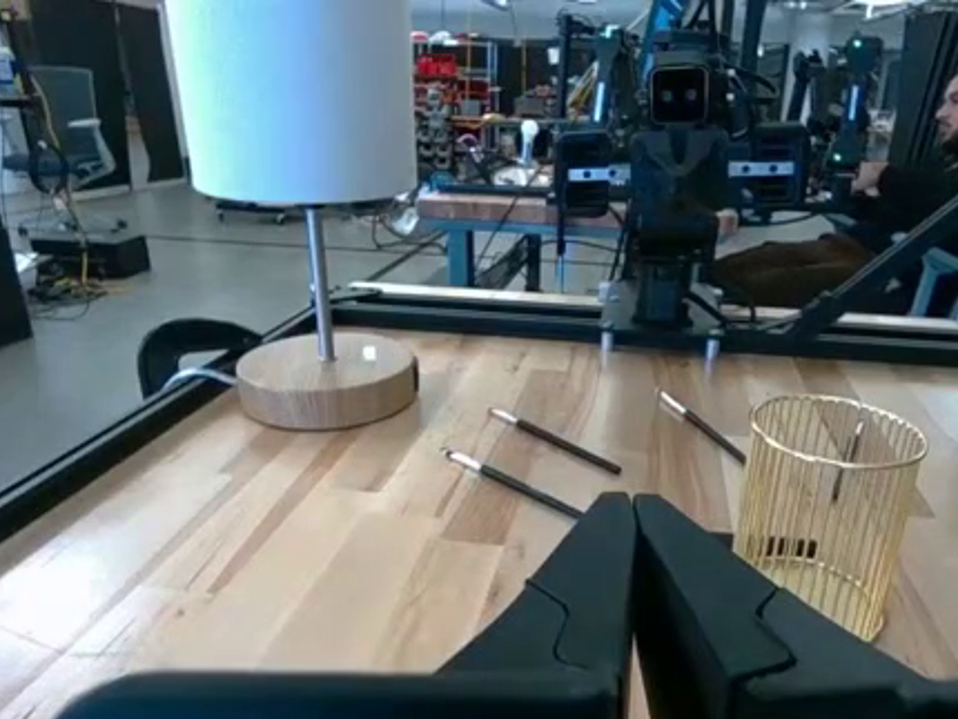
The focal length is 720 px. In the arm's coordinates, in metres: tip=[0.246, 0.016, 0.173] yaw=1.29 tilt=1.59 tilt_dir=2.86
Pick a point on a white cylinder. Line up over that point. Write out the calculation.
White cylinder: at (290, 65)
Going straight down, the gripper lands: below the picture
Gap right in the picture ~ -0.192 m
Gap up in the picture ~ 0.390 m
Picture right, in the arm's axes = (cos(yaw), sin(yaw)) = (cos(1.29), sin(1.29)) = (0.277, 0.961)
Picture up, in the arm's axes = (-sin(yaw), cos(yaw)) = (-0.961, 0.277)
Move = gap right * picture right + gap up * picture up = -0.192 * (0.277, 0.961) + 0.390 * (-0.961, 0.277) = (-0.428, -0.076) m
Goal = tip + move = (0.246, 0.016) + (-0.428, -0.076) = (-0.182, -0.060) m
Length of the move = sqrt((-0.428)**2 + (-0.076)**2) = 0.435 m
Lined up to begin with (within 0.02 m)? 0.435 >= 0.02, so no
